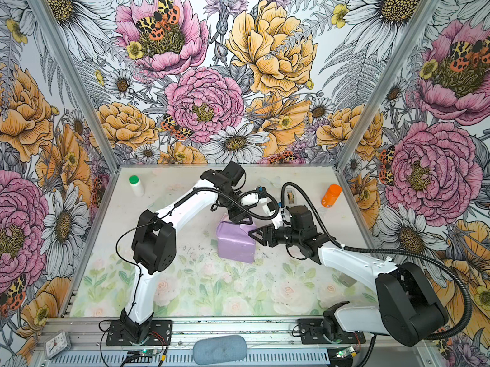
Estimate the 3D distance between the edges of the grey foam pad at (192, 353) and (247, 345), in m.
0.162
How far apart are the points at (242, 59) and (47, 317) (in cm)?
113.1
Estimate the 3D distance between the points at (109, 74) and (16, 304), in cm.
82.4
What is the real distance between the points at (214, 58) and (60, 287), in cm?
101.1
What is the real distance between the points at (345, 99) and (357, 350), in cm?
93.1
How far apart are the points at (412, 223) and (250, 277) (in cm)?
59.6
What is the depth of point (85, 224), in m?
1.024
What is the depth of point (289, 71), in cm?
92.1
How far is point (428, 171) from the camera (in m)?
0.764
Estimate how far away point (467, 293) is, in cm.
41.7
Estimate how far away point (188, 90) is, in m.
0.981
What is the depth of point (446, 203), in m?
0.706
